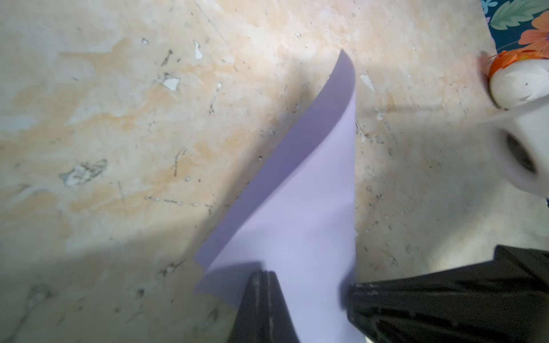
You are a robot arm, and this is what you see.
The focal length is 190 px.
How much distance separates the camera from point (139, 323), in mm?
75 millimetres
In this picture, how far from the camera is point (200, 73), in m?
0.102 metres
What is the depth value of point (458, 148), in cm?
21.9 centimetres
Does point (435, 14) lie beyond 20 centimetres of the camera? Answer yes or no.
yes
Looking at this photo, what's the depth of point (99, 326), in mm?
70 millimetres
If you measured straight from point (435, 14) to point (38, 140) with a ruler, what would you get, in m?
0.419 metres
